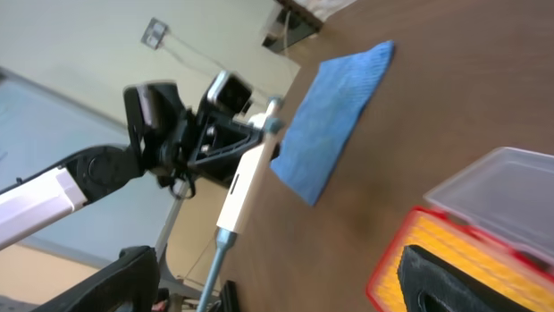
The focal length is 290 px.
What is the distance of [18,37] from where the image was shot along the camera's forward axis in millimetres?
1388

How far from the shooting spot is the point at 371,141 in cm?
43.0

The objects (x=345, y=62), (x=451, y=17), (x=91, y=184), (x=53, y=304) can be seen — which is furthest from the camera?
(x=345, y=62)

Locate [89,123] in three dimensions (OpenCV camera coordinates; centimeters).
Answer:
(-92.9, -16.0, 144.5)

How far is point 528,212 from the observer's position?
18.1cm

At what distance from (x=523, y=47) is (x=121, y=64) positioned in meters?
1.683

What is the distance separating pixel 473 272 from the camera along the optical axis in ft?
0.576

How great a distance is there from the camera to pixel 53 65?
1.432 meters

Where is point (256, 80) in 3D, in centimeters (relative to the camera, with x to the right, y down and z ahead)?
(-12.0, -44.8, 174.8)

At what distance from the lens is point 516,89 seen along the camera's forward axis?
0.266m

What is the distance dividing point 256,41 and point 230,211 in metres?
1.605

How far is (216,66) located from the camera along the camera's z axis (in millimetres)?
1676

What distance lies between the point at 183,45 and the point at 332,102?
1.297 m

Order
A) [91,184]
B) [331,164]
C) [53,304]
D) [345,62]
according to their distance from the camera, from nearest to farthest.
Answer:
1. [53,304]
2. [91,184]
3. [331,164]
4. [345,62]

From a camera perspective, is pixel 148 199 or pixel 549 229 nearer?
pixel 549 229

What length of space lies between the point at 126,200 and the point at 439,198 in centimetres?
143.6

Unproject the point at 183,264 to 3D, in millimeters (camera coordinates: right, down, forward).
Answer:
(-469, 543, 1459)

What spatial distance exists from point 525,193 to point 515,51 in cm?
16.9

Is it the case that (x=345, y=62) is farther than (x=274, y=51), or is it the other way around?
(x=274, y=51)

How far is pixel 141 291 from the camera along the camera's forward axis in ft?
0.292

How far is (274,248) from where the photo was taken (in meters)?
0.554

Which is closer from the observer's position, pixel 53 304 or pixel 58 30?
pixel 53 304

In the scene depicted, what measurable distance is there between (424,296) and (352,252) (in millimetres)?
299
